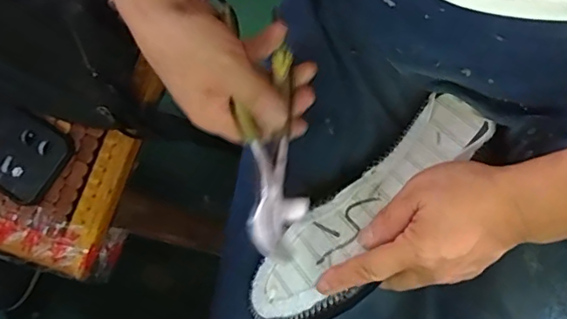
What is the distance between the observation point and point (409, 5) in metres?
0.321

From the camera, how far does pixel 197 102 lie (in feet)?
1.231

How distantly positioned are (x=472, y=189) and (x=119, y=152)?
380mm

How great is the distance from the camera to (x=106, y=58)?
535 millimetres

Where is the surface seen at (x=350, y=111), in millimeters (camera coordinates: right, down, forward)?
(59, -42, 437)

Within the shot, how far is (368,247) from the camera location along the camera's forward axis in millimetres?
378

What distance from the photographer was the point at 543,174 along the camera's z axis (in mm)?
326

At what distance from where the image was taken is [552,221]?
1.050 feet

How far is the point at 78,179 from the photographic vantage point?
57.0 cm

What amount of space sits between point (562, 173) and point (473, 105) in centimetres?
9.6

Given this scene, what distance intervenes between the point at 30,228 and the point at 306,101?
33.7cm

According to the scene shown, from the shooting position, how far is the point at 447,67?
36.8 cm

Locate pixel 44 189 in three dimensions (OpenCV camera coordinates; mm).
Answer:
(-237, 29, 567)

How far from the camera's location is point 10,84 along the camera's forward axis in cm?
58.2

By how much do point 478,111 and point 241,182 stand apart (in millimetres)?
228

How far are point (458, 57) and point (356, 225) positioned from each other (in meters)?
0.149

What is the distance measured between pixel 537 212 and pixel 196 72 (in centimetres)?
24.7

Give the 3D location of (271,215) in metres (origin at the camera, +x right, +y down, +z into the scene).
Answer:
(-0.006, 0.041, 0.390)

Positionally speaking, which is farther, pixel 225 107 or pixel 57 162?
pixel 57 162
